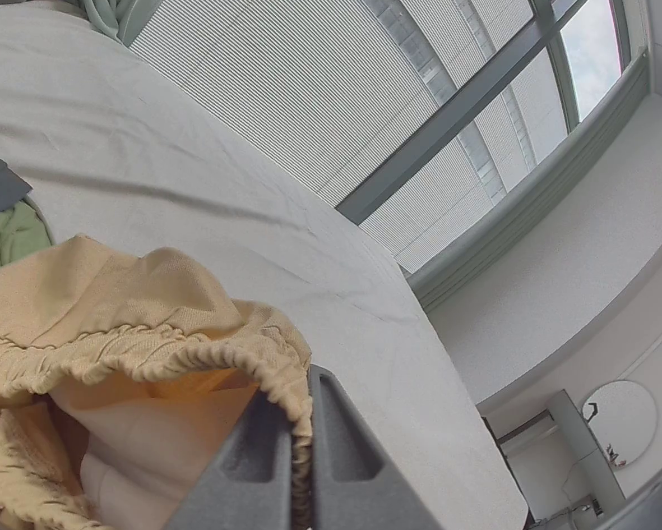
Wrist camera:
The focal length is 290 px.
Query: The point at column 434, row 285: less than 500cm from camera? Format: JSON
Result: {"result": true}
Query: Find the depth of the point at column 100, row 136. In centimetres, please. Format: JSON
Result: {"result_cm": 36}
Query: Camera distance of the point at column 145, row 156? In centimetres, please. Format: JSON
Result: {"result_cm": 44}
